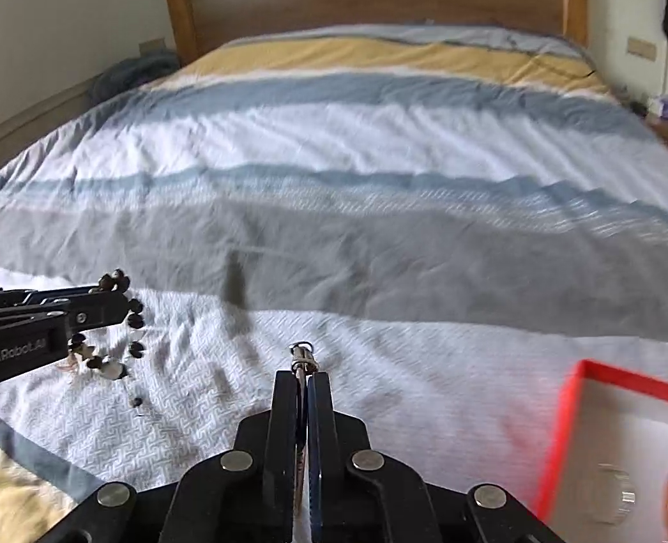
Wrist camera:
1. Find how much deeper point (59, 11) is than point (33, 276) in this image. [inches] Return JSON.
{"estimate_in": 32.6}
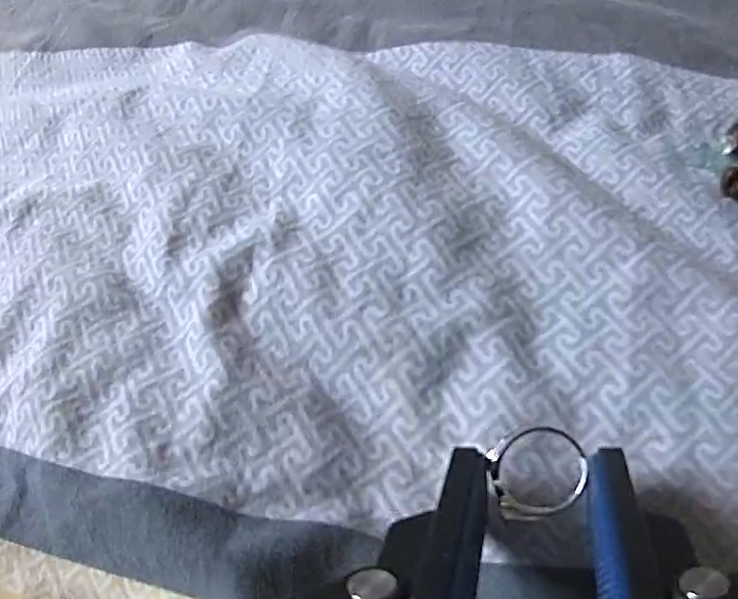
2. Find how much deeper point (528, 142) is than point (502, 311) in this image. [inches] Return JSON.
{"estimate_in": 1.3}
